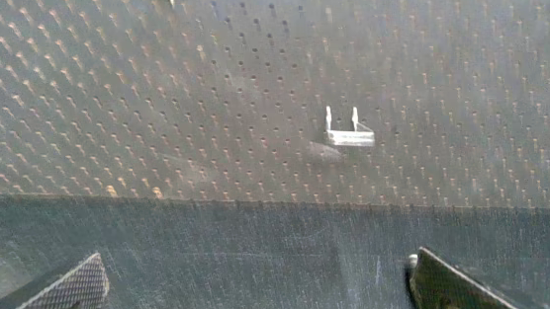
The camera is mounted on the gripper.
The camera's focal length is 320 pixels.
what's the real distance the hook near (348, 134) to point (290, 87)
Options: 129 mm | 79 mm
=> 79 mm
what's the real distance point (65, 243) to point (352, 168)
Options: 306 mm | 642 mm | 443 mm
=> 306 mm
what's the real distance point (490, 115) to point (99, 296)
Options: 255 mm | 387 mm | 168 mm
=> 387 mm
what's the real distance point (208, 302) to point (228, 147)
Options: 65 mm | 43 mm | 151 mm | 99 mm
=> 151 mm
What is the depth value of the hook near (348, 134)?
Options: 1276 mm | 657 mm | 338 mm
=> 338 mm
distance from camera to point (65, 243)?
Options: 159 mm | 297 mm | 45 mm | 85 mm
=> 297 mm
